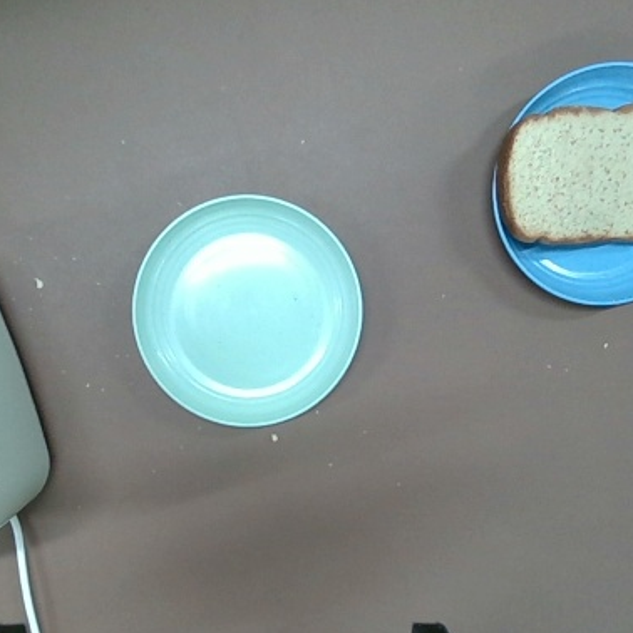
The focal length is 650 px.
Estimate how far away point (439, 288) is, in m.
0.581
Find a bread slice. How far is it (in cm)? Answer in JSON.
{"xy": [576, 174], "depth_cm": 53.1}
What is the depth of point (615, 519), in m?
0.614
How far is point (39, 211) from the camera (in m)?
0.571
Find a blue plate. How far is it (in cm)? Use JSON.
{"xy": [248, 293], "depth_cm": 57.6}
